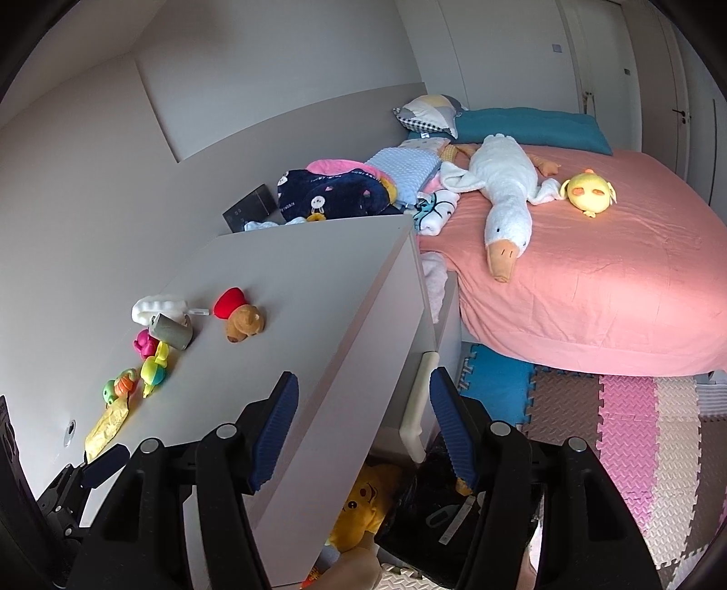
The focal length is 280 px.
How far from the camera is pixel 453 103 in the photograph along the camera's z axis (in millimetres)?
1515

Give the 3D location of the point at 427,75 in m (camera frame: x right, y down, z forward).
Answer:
(0.613, -2.234, 1.958)

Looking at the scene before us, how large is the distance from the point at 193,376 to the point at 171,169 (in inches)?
19.64

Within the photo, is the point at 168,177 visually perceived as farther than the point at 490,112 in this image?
No

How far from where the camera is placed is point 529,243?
26.33 inches

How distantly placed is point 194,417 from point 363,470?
652mm

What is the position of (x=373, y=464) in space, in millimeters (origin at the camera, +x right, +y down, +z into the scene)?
(29, 489, 766)

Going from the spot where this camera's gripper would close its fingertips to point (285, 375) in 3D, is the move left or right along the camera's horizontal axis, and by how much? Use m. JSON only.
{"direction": "left", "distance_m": 0.035}

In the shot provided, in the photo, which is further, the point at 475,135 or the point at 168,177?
the point at 475,135

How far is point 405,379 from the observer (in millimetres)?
564

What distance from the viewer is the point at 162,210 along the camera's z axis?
1.545ft

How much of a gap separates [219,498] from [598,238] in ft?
3.187

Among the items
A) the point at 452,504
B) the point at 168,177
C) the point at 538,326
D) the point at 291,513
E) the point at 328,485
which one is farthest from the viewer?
the point at 538,326

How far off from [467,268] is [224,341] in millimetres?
638

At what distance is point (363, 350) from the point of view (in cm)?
28.6

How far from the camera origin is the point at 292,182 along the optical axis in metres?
0.675

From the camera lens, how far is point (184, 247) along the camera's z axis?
0.540 meters

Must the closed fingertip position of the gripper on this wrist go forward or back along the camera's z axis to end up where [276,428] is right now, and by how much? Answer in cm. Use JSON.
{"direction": "back", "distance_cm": 3.9}

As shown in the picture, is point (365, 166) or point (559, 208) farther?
point (559, 208)

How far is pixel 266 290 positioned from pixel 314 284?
0.237 feet

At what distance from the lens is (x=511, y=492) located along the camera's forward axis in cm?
5.0

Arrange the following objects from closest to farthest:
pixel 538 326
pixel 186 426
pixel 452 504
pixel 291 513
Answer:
pixel 291 513 < pixel 186 426 < pixel 452 504 < pixel 538 326

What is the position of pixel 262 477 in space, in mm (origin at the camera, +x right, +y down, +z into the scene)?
(-31, 52, 69)

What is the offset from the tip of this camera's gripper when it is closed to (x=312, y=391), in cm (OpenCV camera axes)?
(-4.3, 3.3, 8.9)

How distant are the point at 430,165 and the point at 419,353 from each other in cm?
74.9

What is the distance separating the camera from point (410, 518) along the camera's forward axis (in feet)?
1.911

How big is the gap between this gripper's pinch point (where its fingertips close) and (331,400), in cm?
12.2
